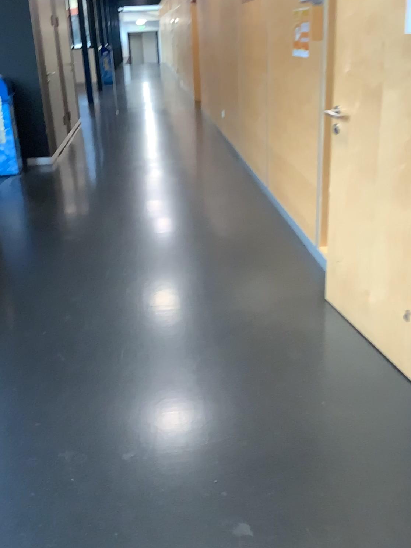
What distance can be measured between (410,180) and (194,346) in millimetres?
1256

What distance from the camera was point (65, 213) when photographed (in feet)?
15.7

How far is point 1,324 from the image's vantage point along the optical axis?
124 inches

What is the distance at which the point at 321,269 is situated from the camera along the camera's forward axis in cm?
349

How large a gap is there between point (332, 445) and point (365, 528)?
0.38 metres

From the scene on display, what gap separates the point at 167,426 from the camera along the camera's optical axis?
7.61 feet

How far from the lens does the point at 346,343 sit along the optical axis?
287cm

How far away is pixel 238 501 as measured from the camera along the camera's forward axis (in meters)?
1.94

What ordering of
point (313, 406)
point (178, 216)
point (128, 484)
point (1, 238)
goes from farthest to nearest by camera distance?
1. point (178, 216)
2. point (1, 238)
3. point (313, 406)
4. point (128, 484)

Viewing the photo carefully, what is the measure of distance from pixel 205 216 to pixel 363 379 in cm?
253

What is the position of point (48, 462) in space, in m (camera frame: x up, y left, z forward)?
(-0.68, 0.57, 2.14)

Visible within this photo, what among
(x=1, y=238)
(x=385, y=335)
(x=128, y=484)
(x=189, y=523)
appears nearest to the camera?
(x=189, y=523)

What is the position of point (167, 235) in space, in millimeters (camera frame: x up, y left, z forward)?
(288, 289, 4377)

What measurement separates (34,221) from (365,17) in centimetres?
303

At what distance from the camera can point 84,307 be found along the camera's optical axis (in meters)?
3.30

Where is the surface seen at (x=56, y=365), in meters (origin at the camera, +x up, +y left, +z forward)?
(-0.43, 0.70, 2.75)

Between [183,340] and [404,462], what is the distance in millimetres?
1209

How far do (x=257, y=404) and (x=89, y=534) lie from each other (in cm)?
87

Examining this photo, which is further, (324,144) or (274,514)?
(324,144)

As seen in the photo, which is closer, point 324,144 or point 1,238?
point 324,144

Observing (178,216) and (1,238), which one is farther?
(178,216)

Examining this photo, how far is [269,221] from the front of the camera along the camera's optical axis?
4.73 m

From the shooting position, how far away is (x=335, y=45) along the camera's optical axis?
2773 millimetres
